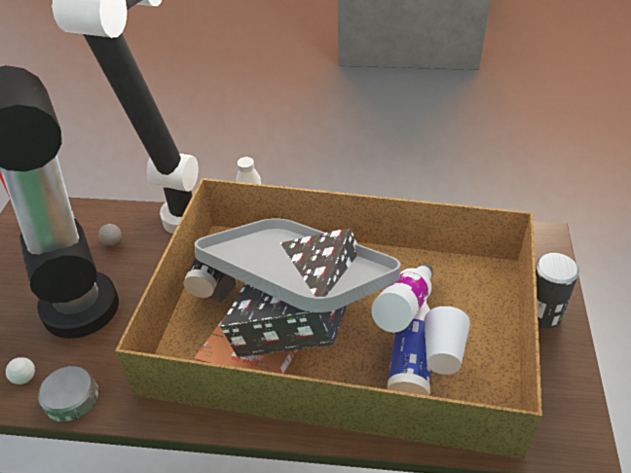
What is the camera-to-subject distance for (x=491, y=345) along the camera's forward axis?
3.536ft

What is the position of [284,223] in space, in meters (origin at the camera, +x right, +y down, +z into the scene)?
(-0.055, -0.024, 1.190)

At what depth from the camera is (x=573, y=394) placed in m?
1.011

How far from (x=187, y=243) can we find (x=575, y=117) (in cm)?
204.2

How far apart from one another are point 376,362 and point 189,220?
0.418 metres

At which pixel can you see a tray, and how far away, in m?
(278, 267), 1.032 m

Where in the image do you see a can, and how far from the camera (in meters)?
(554, 287), 1.027 meters

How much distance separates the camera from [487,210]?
3.756 feet

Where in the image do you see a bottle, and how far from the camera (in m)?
(402, 299), 0.935 m

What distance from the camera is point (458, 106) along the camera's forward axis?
9.098ft

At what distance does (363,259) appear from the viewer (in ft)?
3.504

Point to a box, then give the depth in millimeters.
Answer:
(282, 320), 925 millimeters

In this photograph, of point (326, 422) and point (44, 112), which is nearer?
point (44, 112)

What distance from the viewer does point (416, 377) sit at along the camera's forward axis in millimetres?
967

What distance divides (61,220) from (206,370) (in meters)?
0.319

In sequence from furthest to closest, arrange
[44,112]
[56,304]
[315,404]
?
[56,304] → [315,404] → [44,112]

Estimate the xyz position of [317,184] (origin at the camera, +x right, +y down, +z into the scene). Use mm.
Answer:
(9, -193, 2441)

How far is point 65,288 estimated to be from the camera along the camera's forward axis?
3.452 ft

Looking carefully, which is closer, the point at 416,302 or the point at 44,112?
the point at 44,112

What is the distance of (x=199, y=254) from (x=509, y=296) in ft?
1.779

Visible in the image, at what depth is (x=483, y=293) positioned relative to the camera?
3.803 ft
